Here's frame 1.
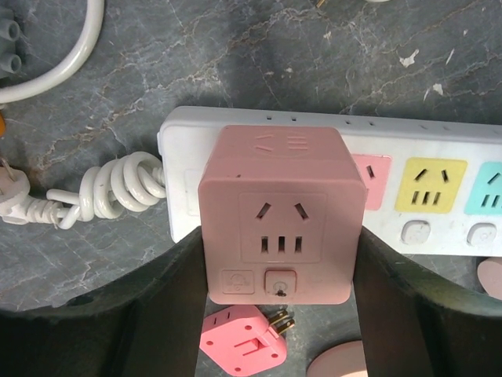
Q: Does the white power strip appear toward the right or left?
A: Right.
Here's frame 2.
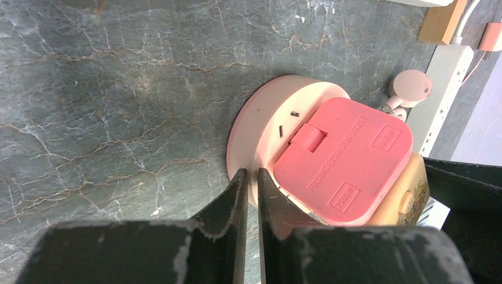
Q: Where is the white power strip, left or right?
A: Right.
